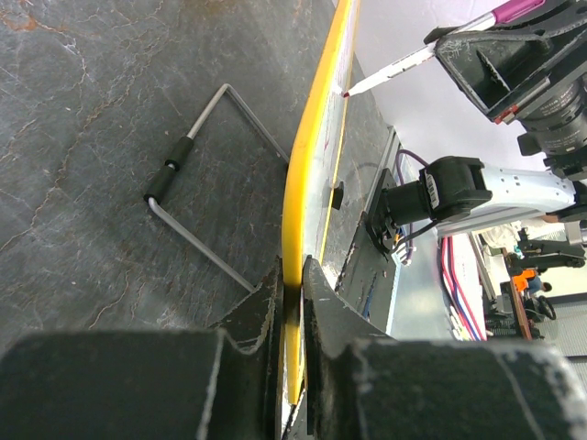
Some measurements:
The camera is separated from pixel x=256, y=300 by 96 mm.
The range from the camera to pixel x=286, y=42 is 450 mm.
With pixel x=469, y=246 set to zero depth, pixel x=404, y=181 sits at -414 mm.
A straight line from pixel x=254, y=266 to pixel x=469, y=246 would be 1089 mm long.
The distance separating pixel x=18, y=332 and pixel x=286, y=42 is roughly 418 mm.
